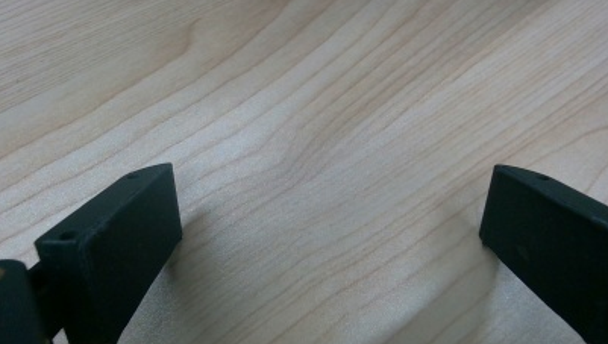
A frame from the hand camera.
Compute the depth of the spot at 593,26 in camera coordinates. In mm, please. 173 mm
whats closer to the camera the spot at 379,147 or the spot at 226,23 the spot at 379,147
Say whether the spot at 334,41 is located less than 100 mm from the camera that shot this. (yes/no) no
